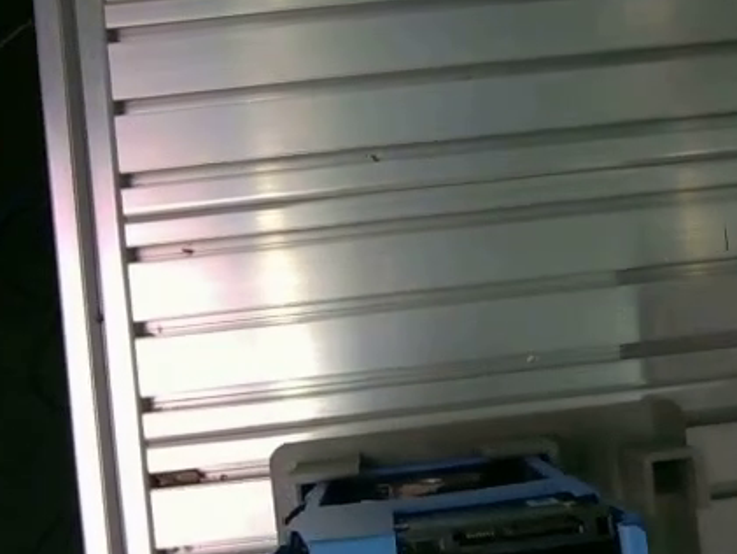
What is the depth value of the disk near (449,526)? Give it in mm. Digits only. 214
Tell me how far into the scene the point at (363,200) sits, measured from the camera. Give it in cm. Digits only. 37.6
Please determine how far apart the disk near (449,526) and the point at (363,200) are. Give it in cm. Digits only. 20.3
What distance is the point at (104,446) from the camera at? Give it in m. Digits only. 0.365
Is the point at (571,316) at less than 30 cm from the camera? No.
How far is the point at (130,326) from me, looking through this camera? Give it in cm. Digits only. 37.1
